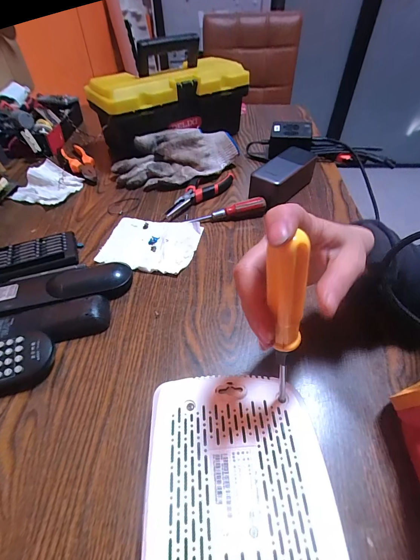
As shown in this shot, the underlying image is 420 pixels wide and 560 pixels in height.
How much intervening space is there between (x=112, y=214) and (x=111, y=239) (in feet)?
0.213

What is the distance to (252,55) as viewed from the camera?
1062 millimetres

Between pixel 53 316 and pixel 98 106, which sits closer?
pixel 53 316

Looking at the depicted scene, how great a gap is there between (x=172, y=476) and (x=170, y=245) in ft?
0.920

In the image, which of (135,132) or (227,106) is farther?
(227,106)

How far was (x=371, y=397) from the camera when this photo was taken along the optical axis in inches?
11.12

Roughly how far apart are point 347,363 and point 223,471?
0.560 feet

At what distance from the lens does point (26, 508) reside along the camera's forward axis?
8.79 inches

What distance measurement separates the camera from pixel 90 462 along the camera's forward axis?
0.801ft

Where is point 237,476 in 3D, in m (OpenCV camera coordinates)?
(0.019, 0.139, 0.210)

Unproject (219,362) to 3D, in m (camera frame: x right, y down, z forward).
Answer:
(0.010, 0.085, 0.306)

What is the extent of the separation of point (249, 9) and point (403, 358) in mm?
1111

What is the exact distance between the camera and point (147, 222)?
17.75 inches

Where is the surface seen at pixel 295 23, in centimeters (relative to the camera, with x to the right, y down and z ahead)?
(28.2, -84.6, 98.3)

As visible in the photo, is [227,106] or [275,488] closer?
[275,488]

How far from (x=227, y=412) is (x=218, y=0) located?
1.054m

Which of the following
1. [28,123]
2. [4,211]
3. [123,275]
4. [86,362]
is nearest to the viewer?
[86,362]

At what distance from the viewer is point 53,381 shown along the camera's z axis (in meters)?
0.290

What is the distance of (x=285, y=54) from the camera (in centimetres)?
108.2

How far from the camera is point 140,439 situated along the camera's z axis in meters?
0.256

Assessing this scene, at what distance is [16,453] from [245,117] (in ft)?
2.563

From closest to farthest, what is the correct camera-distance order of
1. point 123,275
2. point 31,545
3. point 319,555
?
1. point 319,555
2. point 31,545
3. point 123,275

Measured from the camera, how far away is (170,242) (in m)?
0.422
